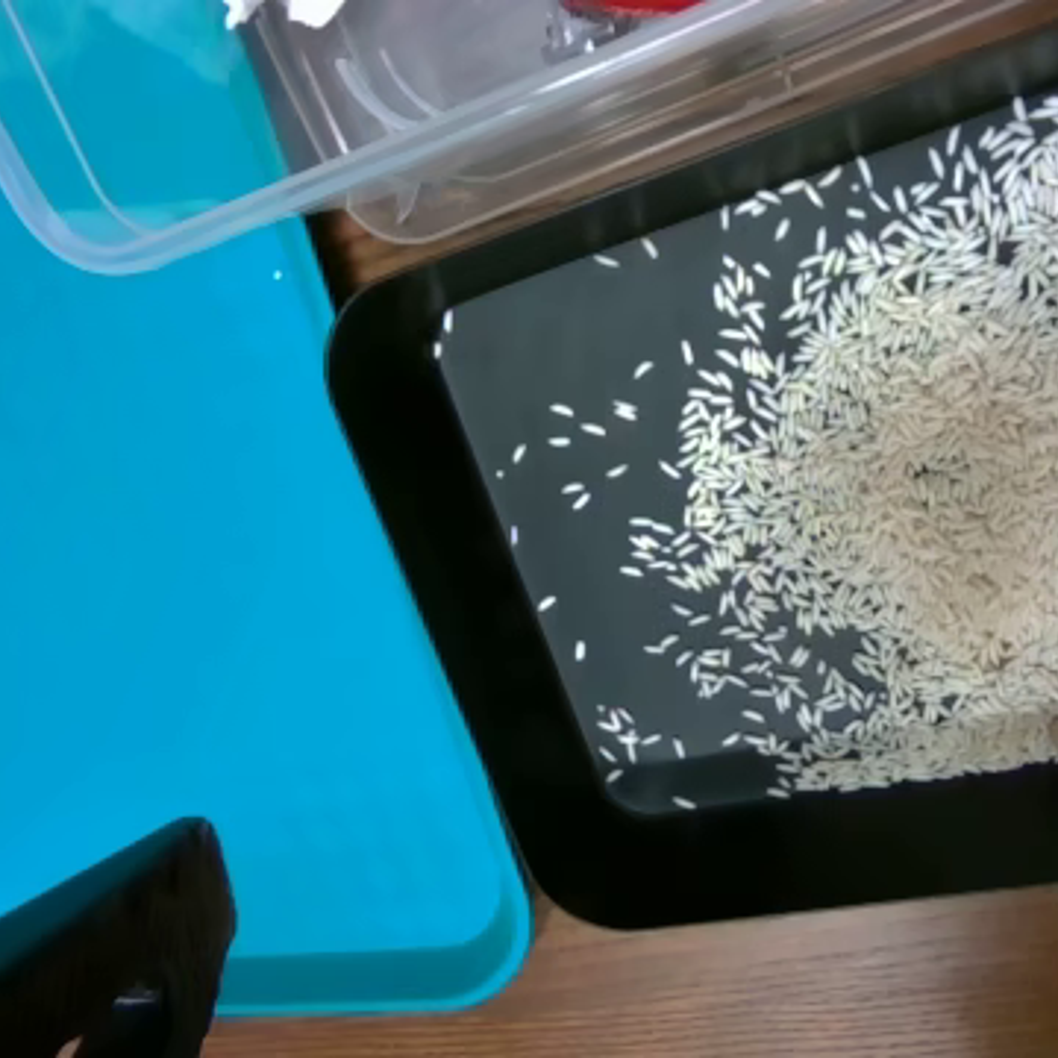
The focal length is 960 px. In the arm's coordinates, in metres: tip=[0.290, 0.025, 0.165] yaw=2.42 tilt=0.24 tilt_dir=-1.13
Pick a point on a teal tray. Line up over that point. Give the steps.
Teal tray: pixel (69, 630)
Spot straight below the gripper: (787, 452)
Error right in the picture ≈ -0.247 m
Error up in the picture ≈ -0.081 m
Picture right, in the arm's axes = (cos(yaw), sin(yaw)) = (cos(2.42), sin(2.42)) = (-0.751, 0.661)
Picture up, in the arm's axes = (-sin(yaw), cos(yaw)) = (-0.661, -0.751)
Move = error right * picture right + error up * picture up = -0.247 * (-0.751, 0.661) + (-0.081) * (-0.661, -0.751) = (0.239, -0.102) m
Target = tip + move = (0.290, 0.025) + (0.239, -0.102) = (0.529, -0.077) m
Distance to move = sqrt(0.239^2 + (-0.102)^2) = 0.260 m
Lined up already (within 0.02 m)? 0.260 >= 0.02, so no
